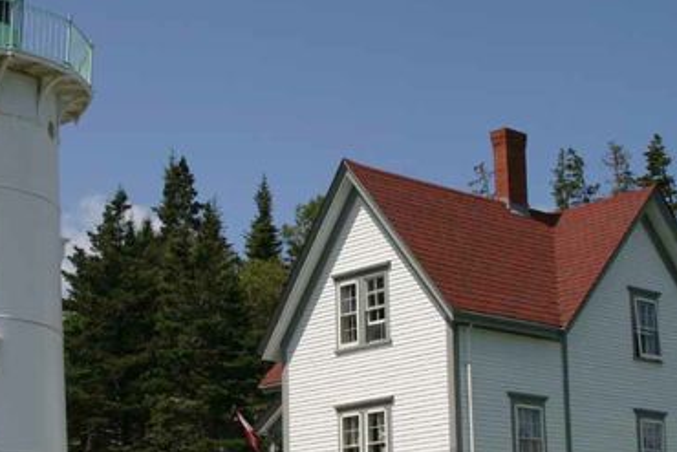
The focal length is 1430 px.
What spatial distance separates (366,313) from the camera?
91.0 ft

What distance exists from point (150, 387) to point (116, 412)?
5.80 ft

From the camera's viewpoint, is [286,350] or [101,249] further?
[101,249]

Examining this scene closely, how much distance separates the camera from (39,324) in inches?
992

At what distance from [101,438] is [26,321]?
86.2 ft

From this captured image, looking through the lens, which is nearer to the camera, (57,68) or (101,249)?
(57,68)

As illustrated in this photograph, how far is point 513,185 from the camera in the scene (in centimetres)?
3142

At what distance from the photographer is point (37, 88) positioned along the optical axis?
26155 mm

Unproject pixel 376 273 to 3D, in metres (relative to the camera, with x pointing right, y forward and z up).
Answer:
(0.72, 27.65, -0.92)

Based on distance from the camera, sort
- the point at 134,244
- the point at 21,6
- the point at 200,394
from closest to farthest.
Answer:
the point at 21,6, the point at 200,394, the point at 134,244

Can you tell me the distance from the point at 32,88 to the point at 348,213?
6580 mm

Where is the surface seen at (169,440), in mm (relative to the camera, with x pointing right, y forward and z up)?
(-5570, 46844, -7045)

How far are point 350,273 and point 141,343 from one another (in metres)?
24.5

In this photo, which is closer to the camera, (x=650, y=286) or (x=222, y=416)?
(x=650, y=286)

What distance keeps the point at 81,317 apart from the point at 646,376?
87.4ft

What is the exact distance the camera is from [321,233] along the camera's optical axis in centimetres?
2849

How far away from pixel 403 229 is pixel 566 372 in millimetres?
4262

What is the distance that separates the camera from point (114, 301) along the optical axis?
51.1 metres

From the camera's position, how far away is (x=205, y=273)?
2138 inches

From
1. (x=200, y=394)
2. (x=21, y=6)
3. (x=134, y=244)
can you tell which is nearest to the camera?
(x=21, y=6)

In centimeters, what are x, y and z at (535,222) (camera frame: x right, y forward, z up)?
(428, 3118, 8)

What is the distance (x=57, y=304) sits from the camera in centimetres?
2599

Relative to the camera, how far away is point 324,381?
28.2 meters
